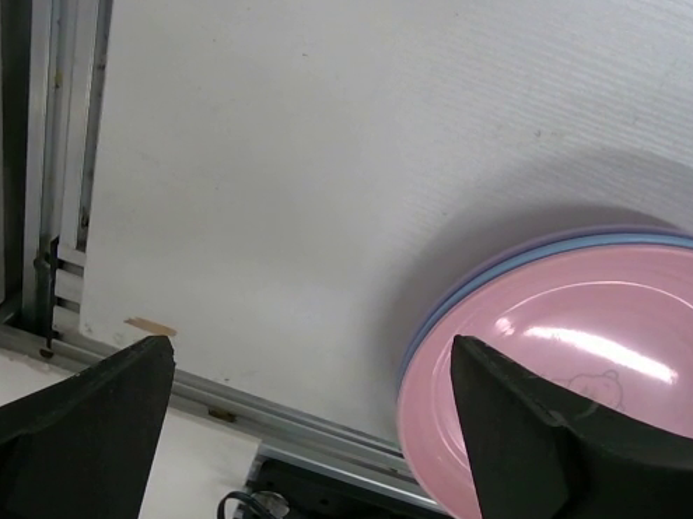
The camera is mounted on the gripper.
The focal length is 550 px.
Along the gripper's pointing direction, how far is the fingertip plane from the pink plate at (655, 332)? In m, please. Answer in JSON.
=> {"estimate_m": 0.073}
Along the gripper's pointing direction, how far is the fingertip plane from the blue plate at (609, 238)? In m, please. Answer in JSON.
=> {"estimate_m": 0.080}
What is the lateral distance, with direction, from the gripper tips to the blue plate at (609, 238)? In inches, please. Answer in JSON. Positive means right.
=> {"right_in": 4.9}
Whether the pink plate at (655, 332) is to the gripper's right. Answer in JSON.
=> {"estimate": true}
